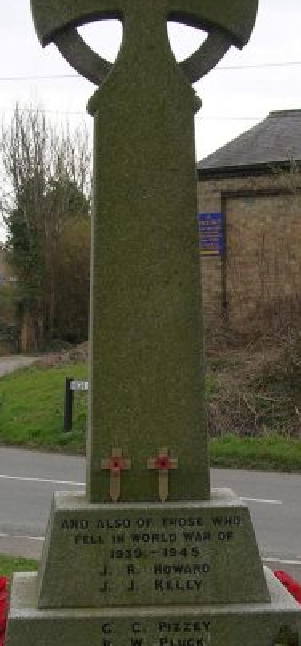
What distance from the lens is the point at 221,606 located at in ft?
12.4

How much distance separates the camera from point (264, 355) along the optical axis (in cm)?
1817

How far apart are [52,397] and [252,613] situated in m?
15.9

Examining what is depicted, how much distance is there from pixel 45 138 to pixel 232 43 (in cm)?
3565

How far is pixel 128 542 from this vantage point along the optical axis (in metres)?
3.82

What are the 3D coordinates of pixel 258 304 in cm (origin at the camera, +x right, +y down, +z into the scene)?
(220, -37, 2115)

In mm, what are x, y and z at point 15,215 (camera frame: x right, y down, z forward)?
(-4958, -3951, 38399)

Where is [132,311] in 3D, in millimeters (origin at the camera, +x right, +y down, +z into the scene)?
(-71, -46, 3997)

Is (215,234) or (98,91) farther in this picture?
(215,234)

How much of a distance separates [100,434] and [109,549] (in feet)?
1.47

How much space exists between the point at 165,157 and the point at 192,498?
4.35 feet

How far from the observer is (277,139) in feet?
78.5

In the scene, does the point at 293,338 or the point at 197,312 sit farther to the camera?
the point at 293,338

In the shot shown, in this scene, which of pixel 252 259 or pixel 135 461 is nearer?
pixel 135 461

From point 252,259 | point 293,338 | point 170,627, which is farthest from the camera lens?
point 252,259

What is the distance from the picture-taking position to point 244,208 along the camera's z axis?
2252 cm

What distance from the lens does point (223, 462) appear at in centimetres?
1477

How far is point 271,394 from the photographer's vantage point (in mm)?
16998

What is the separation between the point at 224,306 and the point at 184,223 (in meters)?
18.5

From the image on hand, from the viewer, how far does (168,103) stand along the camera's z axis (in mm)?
4092

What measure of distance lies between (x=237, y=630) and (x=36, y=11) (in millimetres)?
2503

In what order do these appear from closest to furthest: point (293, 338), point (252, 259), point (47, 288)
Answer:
point (293, 338) → point (252, 259) → point (47, 288)

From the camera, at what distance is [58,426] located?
1759 centimetres
